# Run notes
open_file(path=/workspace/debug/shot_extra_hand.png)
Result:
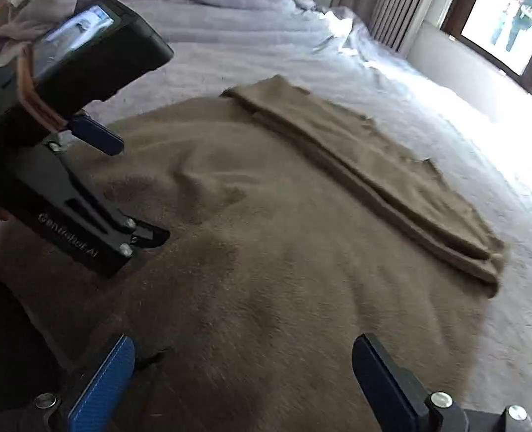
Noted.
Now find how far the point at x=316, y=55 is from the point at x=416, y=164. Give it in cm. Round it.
53

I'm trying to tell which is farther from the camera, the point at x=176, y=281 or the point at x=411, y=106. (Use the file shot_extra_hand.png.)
point at x=411, y=106

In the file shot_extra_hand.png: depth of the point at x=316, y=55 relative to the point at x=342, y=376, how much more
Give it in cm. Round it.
63

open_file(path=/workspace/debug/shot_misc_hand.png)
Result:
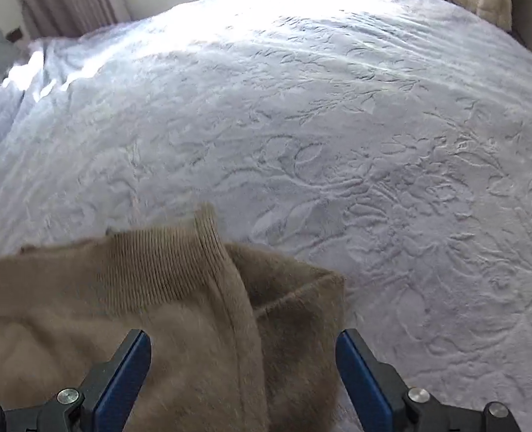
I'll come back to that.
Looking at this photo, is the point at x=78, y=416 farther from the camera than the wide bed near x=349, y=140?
No.

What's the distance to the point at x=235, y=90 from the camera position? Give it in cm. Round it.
37

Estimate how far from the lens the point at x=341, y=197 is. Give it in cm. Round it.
23

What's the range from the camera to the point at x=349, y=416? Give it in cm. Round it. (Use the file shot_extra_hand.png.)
14

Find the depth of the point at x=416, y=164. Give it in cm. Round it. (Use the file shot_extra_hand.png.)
42

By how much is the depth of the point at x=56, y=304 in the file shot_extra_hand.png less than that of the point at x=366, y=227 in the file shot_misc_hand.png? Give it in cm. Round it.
6

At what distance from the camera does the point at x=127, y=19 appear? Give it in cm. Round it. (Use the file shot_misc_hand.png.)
132

